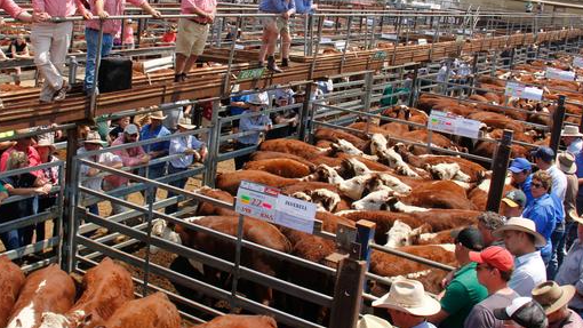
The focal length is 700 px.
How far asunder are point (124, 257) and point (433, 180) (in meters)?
6.00

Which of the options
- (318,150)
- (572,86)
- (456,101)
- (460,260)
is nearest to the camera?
(460,260)

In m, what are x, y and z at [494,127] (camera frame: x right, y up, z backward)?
(4.60, 0.83, -16.07)

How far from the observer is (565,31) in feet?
113

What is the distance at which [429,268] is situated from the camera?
7791mm

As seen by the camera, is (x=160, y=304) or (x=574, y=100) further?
(x=574, y=100)

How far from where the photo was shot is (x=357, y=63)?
571 inches

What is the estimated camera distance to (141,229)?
9258 mm

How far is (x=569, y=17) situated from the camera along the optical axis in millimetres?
36879

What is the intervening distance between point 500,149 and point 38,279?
5.39 m

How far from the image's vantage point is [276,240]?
8.29 meters

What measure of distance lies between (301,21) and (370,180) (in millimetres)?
11503

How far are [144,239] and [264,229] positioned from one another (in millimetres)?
1541

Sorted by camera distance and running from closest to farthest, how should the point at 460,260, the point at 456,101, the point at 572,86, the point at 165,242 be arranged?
1. the point at 460,260
2. the point at 165,242
3. the point at 456,101
4. the point at 572,86

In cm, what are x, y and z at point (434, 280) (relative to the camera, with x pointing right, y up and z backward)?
(154, -125, -763)

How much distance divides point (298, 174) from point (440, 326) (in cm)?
605

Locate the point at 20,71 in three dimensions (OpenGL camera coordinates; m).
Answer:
(-5.24, 1.78, -13.41)

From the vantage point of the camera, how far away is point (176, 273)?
737 cm

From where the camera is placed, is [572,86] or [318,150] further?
[572,86]

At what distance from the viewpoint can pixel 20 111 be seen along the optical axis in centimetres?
728

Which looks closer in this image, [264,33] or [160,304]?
[160,304]

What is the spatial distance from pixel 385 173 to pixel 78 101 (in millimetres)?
5230

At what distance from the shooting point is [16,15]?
696 cm
